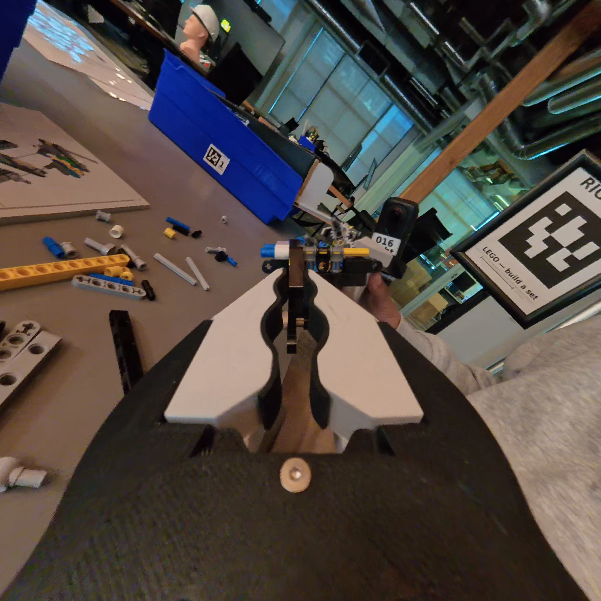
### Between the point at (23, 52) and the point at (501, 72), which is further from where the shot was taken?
point at (501, 72)

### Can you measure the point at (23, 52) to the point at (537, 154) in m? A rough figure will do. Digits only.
4.29

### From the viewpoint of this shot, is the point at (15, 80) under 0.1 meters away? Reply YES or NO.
NO.

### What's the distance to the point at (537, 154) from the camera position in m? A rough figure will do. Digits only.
3.00

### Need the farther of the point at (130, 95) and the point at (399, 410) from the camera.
point at (130, 95)

